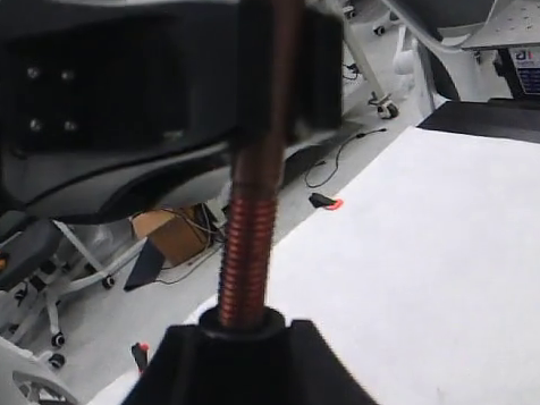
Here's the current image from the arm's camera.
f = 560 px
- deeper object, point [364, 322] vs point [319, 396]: Point [364, 322].
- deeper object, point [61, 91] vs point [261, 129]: Point [61, 91].
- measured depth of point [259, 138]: 94 mm.
